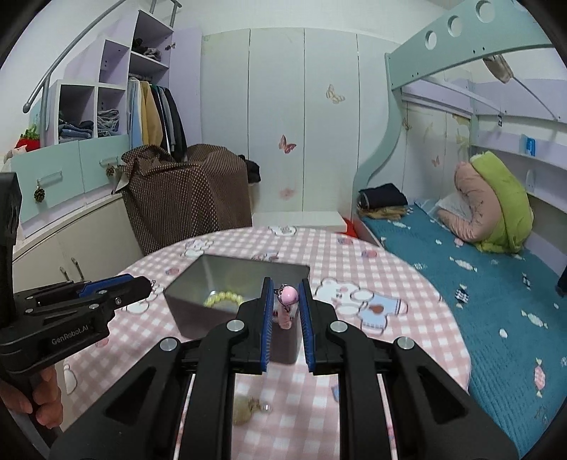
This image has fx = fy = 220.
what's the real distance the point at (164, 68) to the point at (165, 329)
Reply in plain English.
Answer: Roughly 1760 millimetres in a straight line.
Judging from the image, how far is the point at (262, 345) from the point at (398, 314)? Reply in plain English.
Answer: Roughly 248 millimetres in a straight line.
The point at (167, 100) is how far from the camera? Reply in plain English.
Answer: The depth is 1110 millimetres.
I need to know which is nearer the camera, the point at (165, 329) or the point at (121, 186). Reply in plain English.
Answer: The closer one is the point at (165, 329).
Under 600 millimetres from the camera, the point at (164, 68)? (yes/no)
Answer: no
